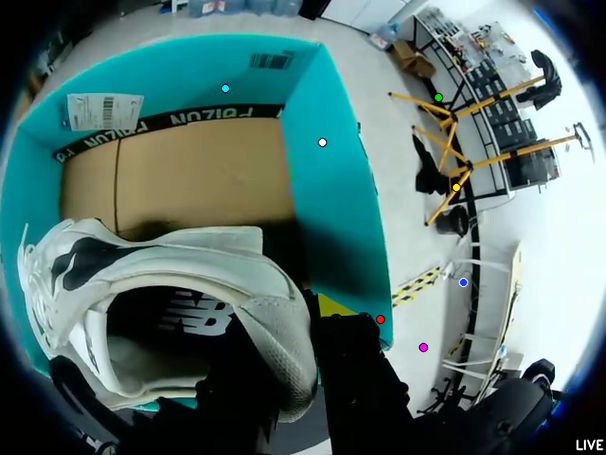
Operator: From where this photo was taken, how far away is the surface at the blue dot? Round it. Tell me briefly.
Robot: 1.78 m from the camera.
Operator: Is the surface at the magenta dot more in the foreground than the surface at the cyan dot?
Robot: No.
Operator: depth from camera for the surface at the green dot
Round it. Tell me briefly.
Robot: 1.91 m from the camera.
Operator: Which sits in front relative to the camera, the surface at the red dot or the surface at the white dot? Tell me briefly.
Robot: That would be the surface at the red dot.
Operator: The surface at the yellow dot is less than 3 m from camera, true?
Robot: Yes.
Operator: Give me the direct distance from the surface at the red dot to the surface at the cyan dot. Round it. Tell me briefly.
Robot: About 0.28 m.
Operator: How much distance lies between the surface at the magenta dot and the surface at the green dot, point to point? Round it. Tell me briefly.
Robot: About 3.12 m apart.
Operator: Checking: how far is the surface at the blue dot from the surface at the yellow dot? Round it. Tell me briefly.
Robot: It comes to 1.27 m.
